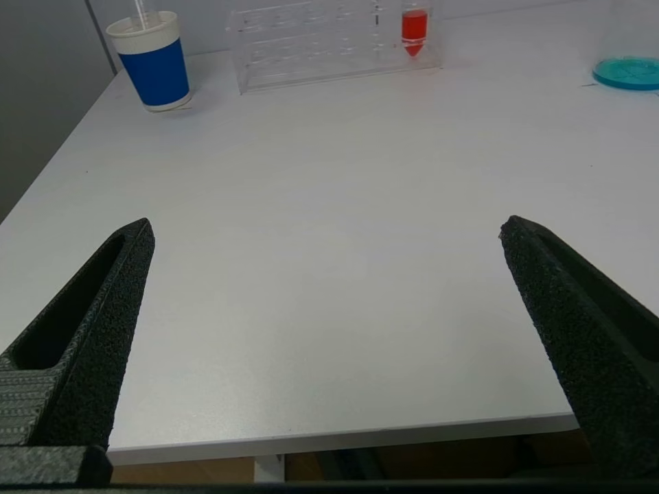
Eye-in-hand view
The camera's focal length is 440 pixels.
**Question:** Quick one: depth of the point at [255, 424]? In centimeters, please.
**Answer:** About 22.3 centimeters.

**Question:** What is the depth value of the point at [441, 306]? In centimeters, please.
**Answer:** About 26.7 centimeters.

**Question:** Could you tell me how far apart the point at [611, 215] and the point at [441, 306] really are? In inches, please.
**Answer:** About 5.6 inches.

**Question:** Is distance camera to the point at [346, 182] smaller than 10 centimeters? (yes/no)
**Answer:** No.

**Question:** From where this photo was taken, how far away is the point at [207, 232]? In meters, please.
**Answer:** About 0.340 meters.

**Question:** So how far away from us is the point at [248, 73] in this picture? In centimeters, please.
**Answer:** About 54.4 centimeters.

